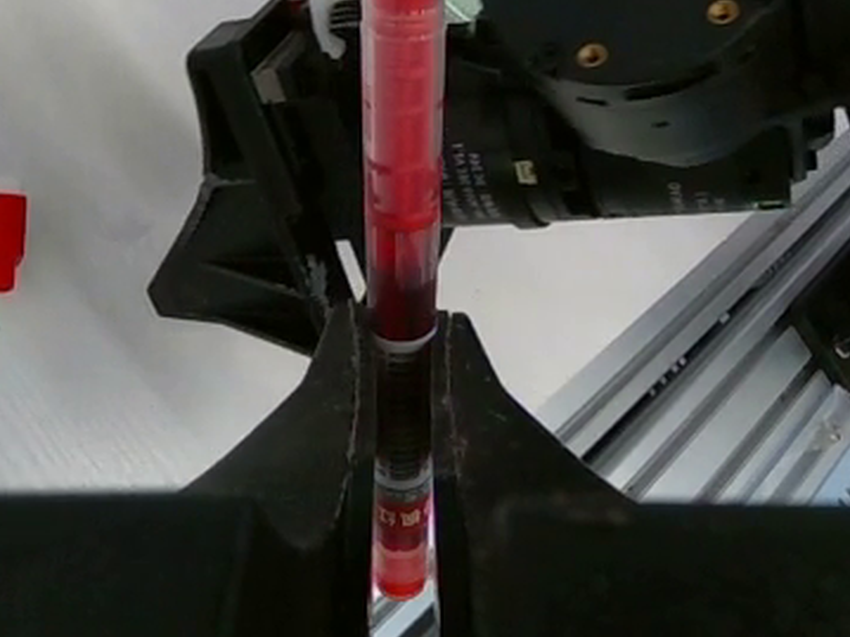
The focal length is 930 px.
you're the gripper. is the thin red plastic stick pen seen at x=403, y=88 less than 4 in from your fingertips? Yes
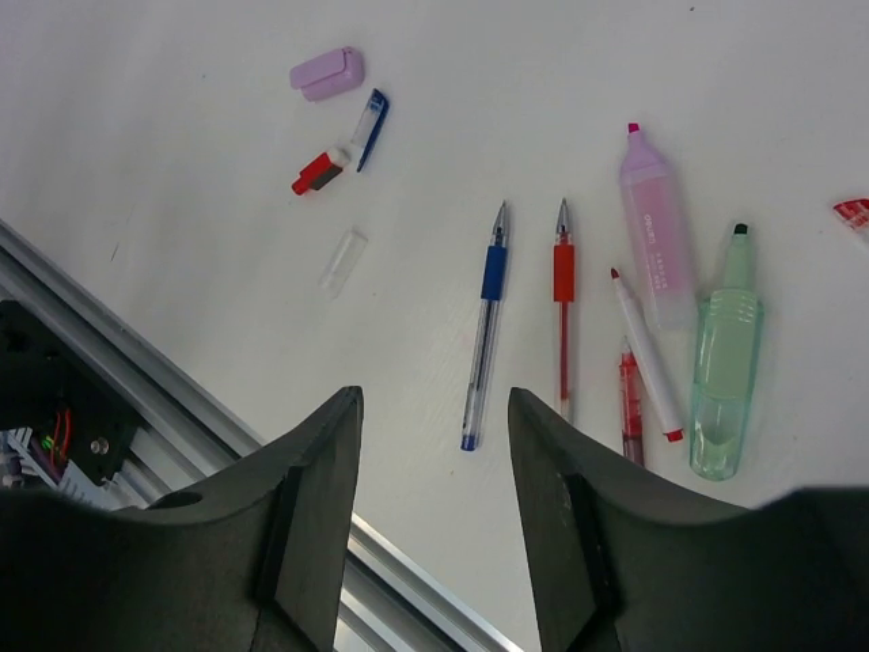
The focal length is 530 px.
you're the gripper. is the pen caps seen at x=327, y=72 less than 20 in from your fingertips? Yes
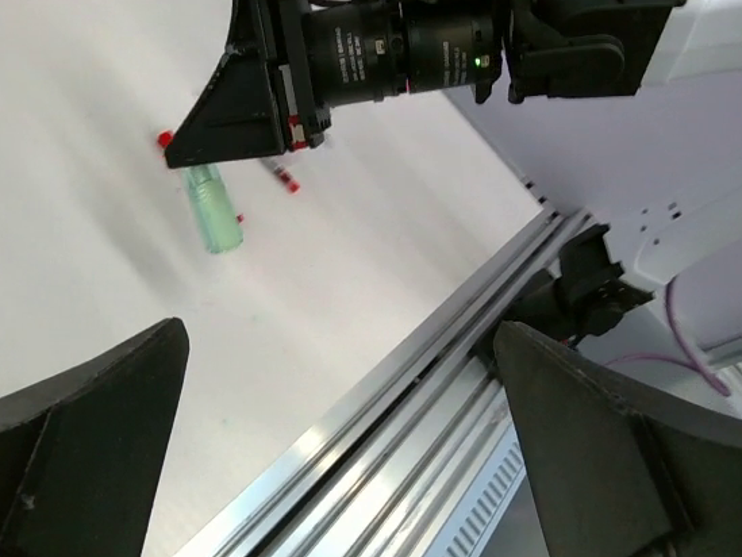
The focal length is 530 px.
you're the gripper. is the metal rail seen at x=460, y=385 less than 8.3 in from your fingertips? No
